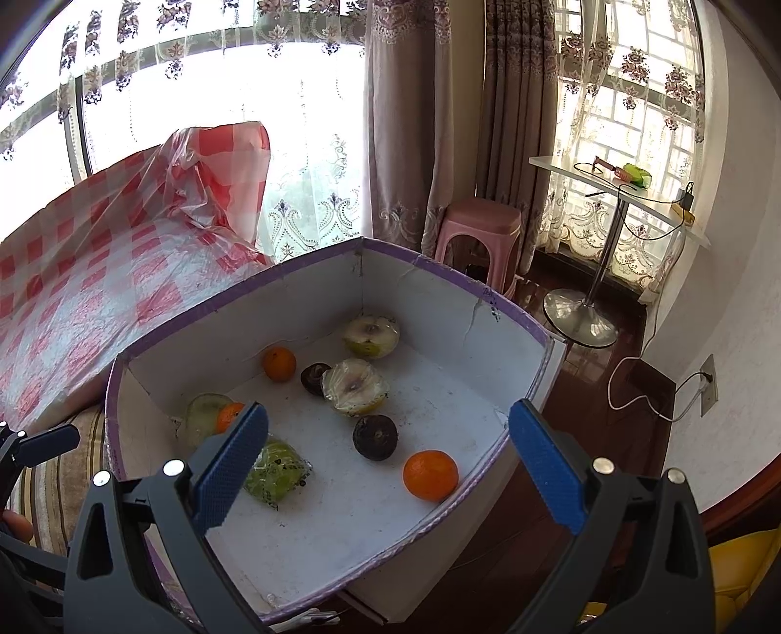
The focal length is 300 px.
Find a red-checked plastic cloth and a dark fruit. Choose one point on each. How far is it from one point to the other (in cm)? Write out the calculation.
Red-checked plastic cloth: at (155, 234), depth ~ 40.8 cm
Dark fruit: at (375, 437), depth ~ 25.0 cm
Gap in the image plane ~ 48.6 cm
Depth gap = 40.8 - 25.0 = 15.8 cm
Total distance = sqrt(gap in the image plane**2 + depth gap**2) = sqrt(48.6**2 + 15.8**2) = 51.1 cm
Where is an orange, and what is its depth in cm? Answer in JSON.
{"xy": [429, 472], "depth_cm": 21.2}
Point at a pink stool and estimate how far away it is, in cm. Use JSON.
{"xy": [494, 223], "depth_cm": 98.9}
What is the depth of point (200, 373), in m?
0.269
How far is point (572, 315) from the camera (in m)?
1.278
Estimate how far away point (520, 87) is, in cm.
92.5
